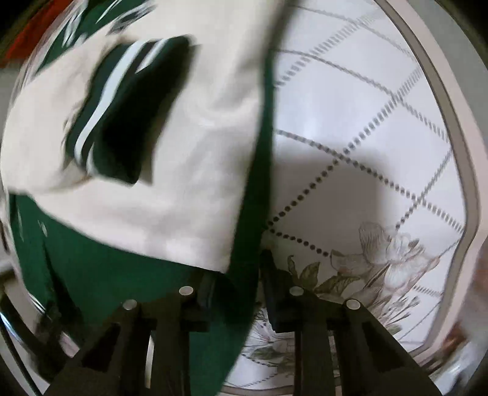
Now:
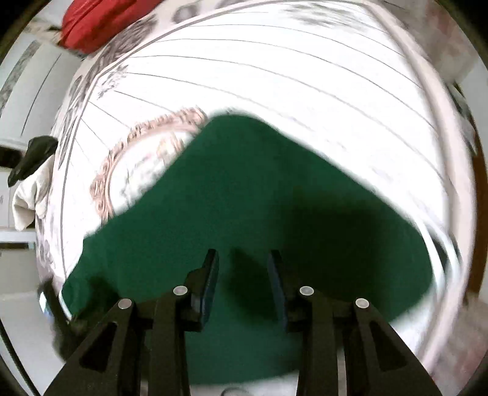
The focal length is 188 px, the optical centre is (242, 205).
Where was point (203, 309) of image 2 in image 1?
on the gripper
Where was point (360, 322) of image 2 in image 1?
on the gripper
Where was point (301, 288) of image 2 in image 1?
on the gripper
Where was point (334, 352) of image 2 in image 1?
on the gripper
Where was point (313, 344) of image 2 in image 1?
on the gripper
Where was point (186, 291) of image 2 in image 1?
on the gripper
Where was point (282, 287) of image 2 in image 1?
on the gripper
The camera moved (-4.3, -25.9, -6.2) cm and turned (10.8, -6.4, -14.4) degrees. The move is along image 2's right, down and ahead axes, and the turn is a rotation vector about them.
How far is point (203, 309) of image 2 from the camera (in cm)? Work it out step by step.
In image 1: it moves with the camera, so can't triangulate
Depth ≈ 7.4 cm
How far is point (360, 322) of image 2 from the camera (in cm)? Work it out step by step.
In image 1: it moves with the camera, so can't triangulate
Depth ≈ 5.4 cm
